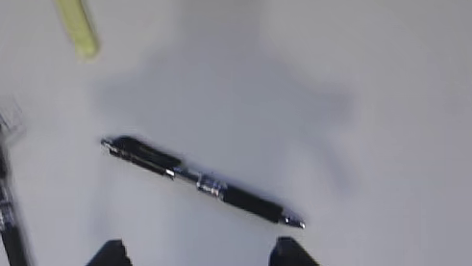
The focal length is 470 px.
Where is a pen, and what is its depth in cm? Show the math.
Location: (126, 147)
Edges: (104, 138), (304, 222)
Size in pixels = sqrt((304 - 104)**2 + (222 - 138)**2) = 217 px
Physical size ~ 14.8 cm
Depth = focal length * physical size / size in pixels = 470 * 14.8 / 217 = 32.1 cm
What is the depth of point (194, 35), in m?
0.325
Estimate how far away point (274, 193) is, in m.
0.310
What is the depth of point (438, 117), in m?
0.292
